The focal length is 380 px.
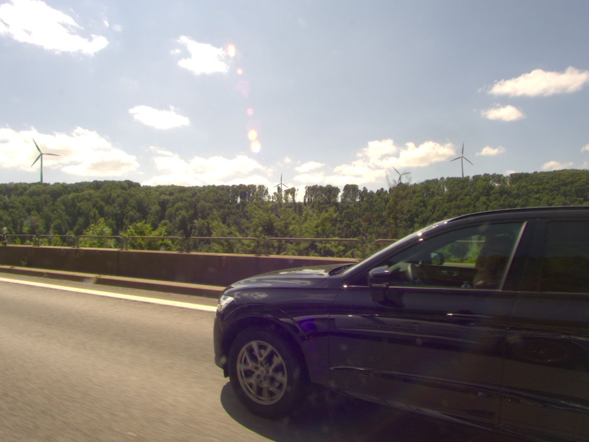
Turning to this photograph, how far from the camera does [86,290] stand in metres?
9.28

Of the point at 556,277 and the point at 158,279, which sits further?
the point at 158,279

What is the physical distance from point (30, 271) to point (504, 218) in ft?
45.8

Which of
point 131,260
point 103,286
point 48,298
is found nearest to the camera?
point 48,298

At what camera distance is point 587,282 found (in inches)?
83.5

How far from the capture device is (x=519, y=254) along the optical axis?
11.3 ft

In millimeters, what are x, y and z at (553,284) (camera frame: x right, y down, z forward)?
(1623, 381, 2435)

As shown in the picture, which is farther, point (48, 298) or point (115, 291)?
point (115, 291)

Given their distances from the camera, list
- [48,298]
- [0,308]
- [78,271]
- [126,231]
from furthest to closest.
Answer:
[126,231]
[78,271]
[48,298]
[0,308]

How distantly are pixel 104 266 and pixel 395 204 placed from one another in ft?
29.8

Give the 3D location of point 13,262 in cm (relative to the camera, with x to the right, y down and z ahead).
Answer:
(-1074, 151, 1391)

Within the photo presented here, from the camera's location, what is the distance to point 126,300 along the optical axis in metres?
8.06

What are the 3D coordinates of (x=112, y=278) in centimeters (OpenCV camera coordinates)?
(-502, 151, 1013)

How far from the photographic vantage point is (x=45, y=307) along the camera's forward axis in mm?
7211

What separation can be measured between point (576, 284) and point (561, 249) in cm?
40

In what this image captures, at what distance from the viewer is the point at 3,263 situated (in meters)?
14.3

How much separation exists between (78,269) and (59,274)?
2.10ft

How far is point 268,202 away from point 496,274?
10.3 meters

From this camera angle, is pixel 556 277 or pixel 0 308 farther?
pixel 0 308

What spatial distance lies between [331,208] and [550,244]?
11.3 metres

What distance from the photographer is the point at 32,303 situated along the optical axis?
299 inches

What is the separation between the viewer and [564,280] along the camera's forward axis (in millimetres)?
2245

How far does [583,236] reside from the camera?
2.26m
